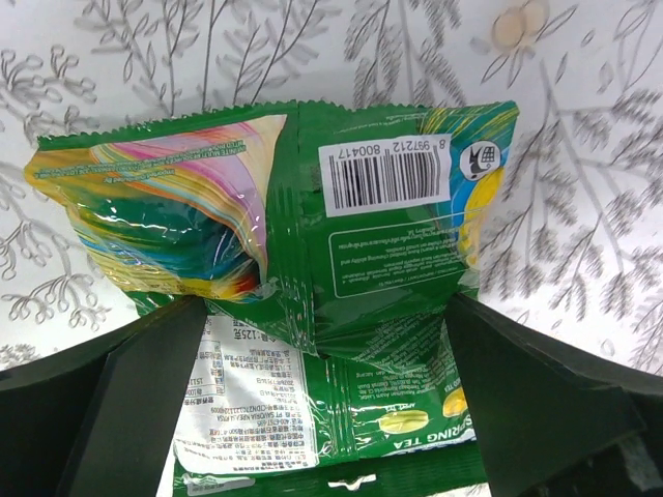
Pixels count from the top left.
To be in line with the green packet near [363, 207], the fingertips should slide 0.012 m to the right.
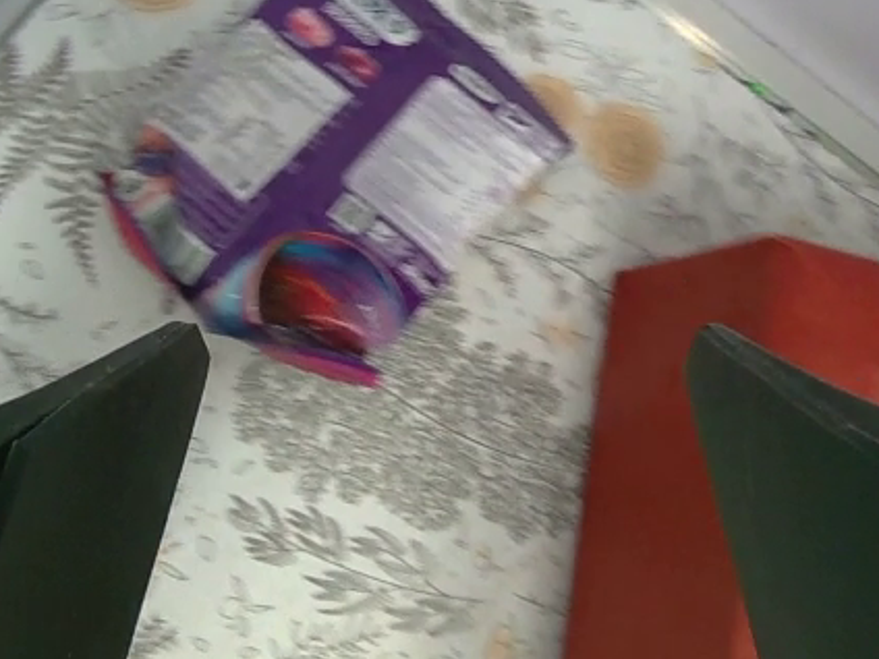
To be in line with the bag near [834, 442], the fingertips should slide 0.048 m to the right.
